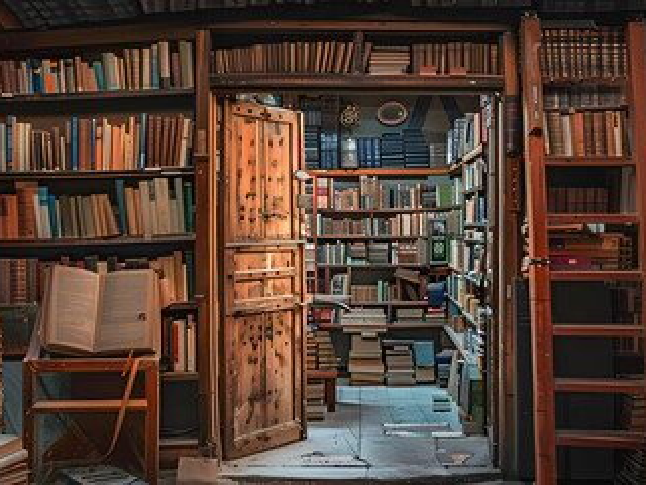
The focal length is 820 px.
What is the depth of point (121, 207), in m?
4.94
